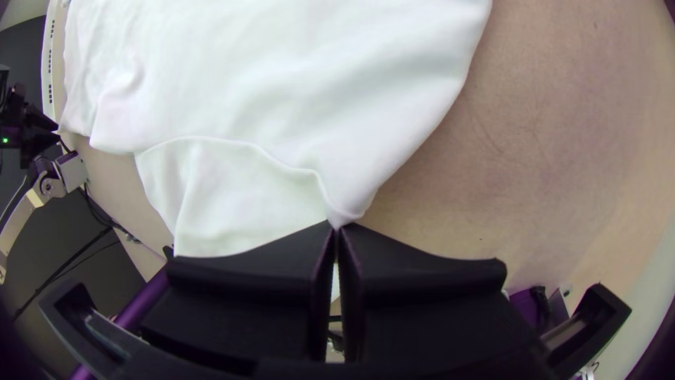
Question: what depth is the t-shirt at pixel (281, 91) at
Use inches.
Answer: 4.1 inches from the camera.

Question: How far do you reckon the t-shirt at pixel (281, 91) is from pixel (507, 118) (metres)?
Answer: They're about 0.105 metres apart.

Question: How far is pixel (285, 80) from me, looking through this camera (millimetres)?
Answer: Pixel (285, 80) sits about 102 millimetres away.

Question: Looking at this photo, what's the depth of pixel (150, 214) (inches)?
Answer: Estimated at 8.2 inches.

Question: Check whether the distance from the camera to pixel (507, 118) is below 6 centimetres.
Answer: Nope.

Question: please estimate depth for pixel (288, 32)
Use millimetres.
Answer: I'd say 96 millimetres.

